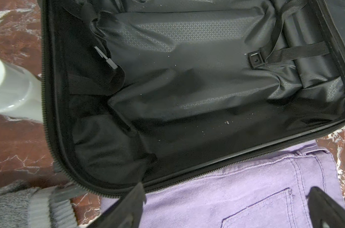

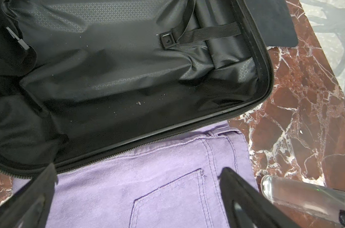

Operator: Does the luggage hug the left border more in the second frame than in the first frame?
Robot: yes
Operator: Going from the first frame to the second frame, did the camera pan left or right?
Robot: right
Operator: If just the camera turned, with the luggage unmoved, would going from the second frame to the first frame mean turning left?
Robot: yes
